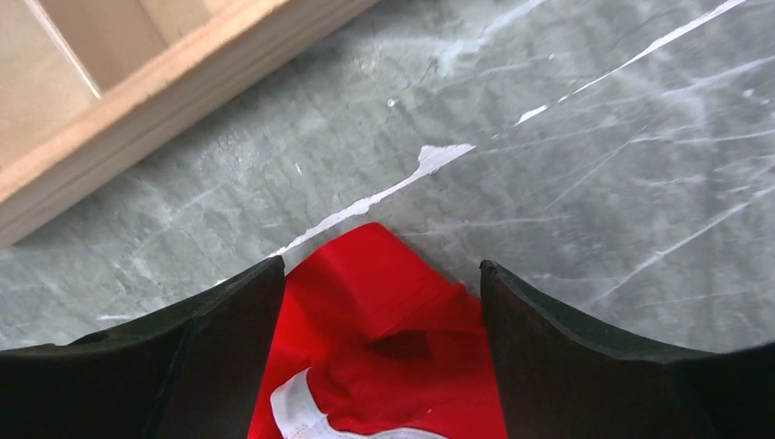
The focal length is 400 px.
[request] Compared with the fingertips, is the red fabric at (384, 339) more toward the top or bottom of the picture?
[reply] Bottom
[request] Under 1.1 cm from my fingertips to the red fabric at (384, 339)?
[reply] No
